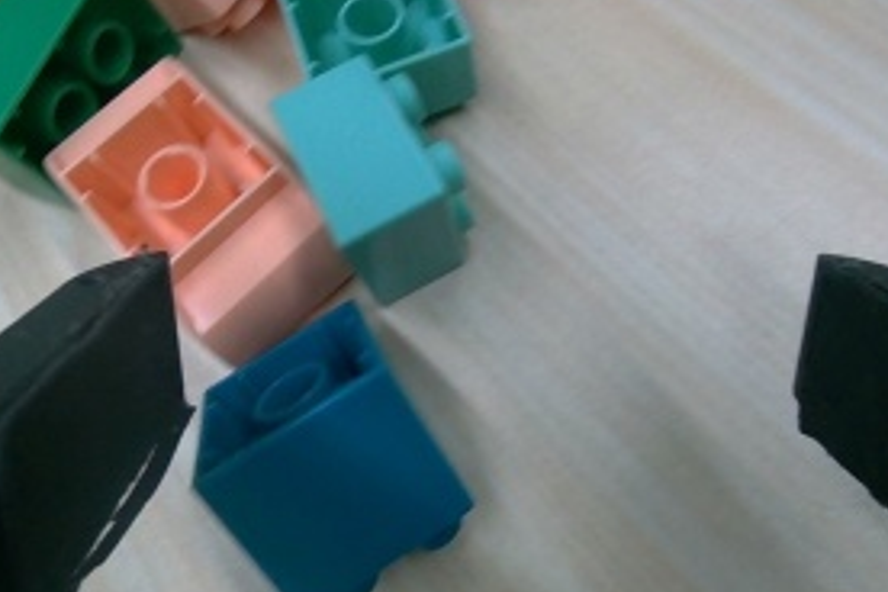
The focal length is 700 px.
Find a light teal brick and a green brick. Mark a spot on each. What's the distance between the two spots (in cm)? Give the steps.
Light teal brick: at (381, 178), depth ≈ 11.1 cm
Green brick: at (53, 69), depth ≈ 14.3 cm
Difference across the image ≈ 7.4 cm
Depth difference = 14.3 − 11.1 = 3.2 cm
Distance = √(difference across the image² + depth difference²) = √(7.4² + 3.2²) = 8.1 cm
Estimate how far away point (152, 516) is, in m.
0.13
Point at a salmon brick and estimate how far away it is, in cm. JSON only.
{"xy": [188, 194], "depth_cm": 13.6}
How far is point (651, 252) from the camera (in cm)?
13.3
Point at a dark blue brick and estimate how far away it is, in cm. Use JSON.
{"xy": [326, 468], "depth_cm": 10.3}
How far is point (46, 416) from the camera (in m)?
0.06
